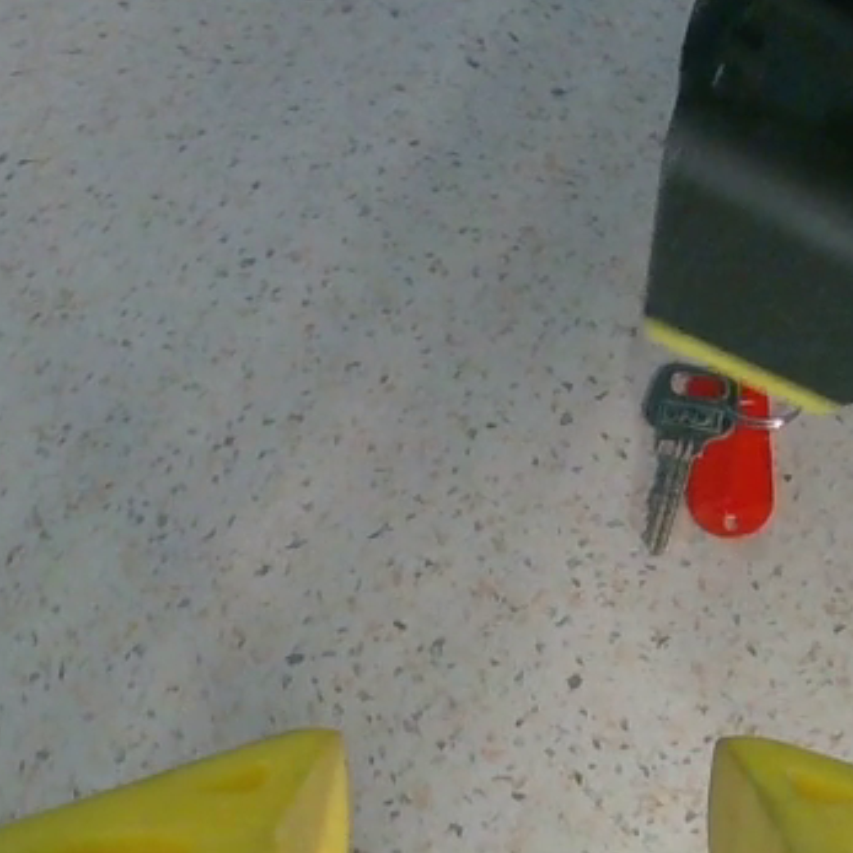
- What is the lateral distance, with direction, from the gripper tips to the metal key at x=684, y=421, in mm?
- right by 42 millimeters
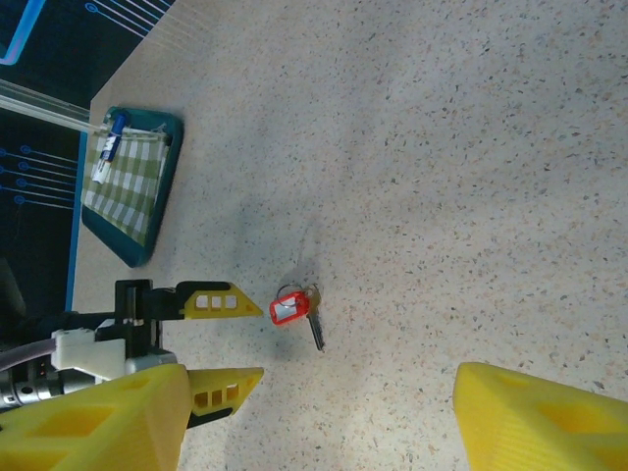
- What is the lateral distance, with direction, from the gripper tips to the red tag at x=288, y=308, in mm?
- left by 25 millimeters
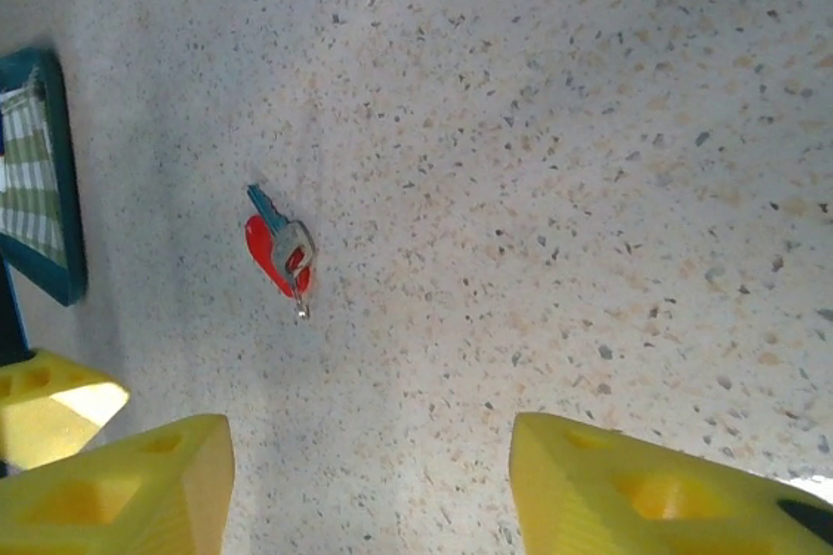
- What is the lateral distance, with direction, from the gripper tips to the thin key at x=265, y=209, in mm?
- left by 46 millimeters
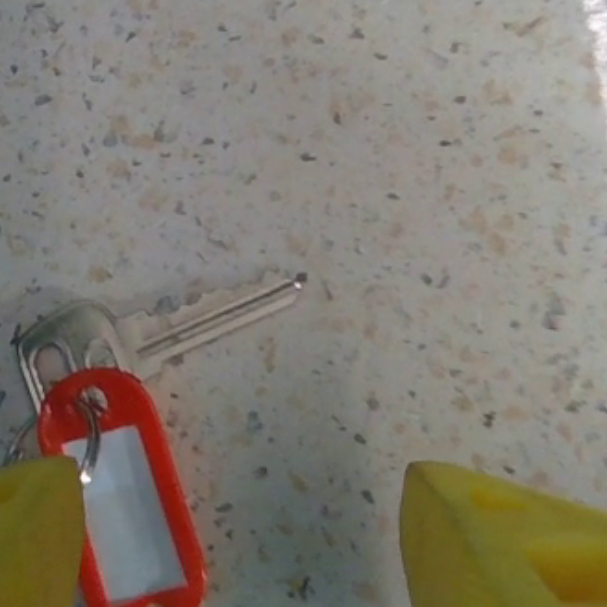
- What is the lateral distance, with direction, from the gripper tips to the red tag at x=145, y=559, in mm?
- left by 17 millimeters
